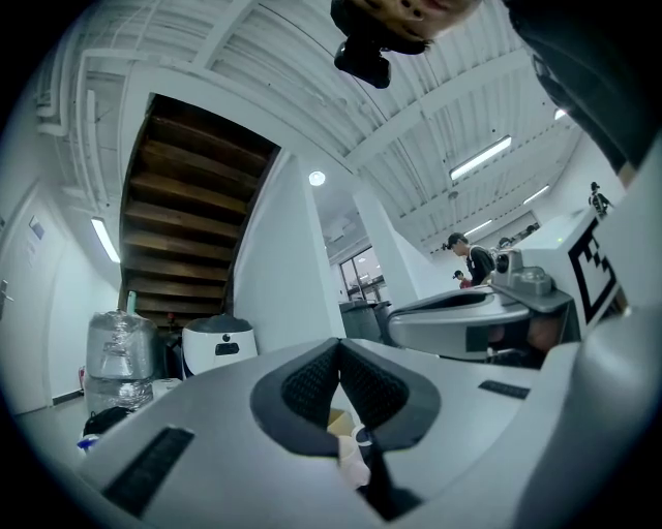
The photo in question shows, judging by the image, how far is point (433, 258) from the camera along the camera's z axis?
186.76 inches

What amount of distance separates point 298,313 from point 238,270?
160.4 cm

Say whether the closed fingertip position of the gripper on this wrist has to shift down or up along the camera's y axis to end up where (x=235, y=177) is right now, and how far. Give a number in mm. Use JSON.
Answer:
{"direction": "up", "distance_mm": 854}

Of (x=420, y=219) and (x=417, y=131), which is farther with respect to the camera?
(x=420, y=219)

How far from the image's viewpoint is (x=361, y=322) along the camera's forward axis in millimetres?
1079

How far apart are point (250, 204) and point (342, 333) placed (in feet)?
4.801

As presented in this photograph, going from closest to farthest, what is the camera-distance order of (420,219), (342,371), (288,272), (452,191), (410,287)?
(342,371)
(288,272)
(410,287)
(452,191)
(420,219)

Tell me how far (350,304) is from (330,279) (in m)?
0.317

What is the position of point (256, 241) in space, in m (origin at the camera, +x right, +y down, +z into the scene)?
(-0.861, -0.264, 1.654)

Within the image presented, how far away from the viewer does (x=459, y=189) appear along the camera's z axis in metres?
2.139

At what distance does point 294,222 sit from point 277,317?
0.696 meters

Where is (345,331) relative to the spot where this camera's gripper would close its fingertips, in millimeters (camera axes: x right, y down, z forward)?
(84, 397, 895)

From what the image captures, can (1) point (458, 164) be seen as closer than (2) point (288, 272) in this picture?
No

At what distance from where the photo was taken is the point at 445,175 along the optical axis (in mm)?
1890

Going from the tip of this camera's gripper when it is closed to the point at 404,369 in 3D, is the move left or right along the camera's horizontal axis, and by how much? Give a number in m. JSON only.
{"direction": "right", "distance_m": 0.027}

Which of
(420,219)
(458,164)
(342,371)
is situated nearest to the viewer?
(342,371)

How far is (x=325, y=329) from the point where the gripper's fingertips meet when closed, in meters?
0.663

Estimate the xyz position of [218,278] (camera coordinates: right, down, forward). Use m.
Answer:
(-1.342, 0.165, 1.612)

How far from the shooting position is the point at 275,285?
1.137 metres

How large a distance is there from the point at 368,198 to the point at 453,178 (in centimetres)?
151.9

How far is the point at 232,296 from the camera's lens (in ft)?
6.240

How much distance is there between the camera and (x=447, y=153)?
1540mm

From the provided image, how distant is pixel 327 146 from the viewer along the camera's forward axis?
121.8 cm

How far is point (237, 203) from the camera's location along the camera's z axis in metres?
1.393

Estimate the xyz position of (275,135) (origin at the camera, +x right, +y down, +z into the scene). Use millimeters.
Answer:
(-483, -1103, 1070)

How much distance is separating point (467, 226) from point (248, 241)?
496.2 centimetres
